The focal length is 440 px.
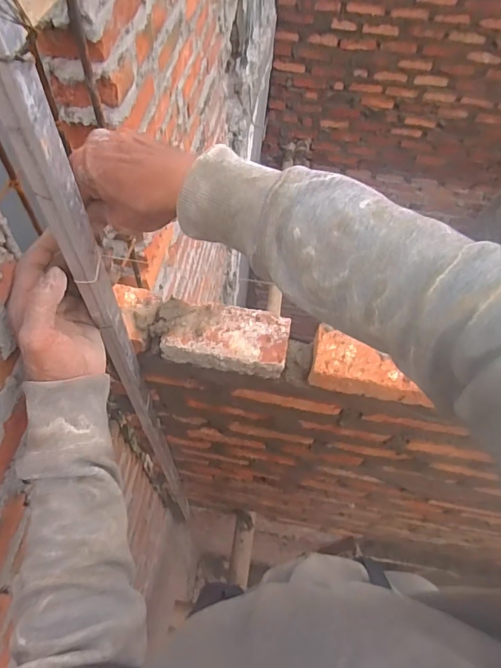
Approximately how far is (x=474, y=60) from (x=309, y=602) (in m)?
2.635

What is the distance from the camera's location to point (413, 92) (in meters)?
2.386

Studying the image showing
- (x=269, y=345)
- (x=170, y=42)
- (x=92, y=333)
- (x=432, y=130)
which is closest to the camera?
(x=92, y=333)

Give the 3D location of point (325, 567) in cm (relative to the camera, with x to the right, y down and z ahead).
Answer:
(9.3, 29.0, 54.1)

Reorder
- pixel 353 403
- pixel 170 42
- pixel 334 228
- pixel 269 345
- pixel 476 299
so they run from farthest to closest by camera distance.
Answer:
pixel 170 42 > pixel 353 403 > pixel 269 345 > pixel 334 228 > pixel 476 299

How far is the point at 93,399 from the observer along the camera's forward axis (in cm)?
39.8

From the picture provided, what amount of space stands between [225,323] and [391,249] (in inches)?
12.42

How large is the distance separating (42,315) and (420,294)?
11.23 inches

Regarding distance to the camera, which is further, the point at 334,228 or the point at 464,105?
the point at 464,105

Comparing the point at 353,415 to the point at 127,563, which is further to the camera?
the point at 353,415

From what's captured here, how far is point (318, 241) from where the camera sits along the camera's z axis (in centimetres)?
28.7

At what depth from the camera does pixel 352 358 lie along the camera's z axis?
55.3 cm

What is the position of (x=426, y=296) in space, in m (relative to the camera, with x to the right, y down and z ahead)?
(0.103, -0.022, 0.262)

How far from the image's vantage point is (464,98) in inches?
93.94

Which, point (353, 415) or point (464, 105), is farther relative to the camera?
point (464, 105)

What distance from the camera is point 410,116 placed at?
250.8 cm

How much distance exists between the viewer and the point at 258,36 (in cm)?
162.7

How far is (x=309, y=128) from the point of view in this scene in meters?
2.669

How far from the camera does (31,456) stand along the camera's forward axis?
360mm

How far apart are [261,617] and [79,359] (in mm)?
283

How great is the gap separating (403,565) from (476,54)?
2322 mm

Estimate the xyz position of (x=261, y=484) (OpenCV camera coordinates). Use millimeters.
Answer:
(29, 404, 1162)

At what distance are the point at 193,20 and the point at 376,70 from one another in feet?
5.989
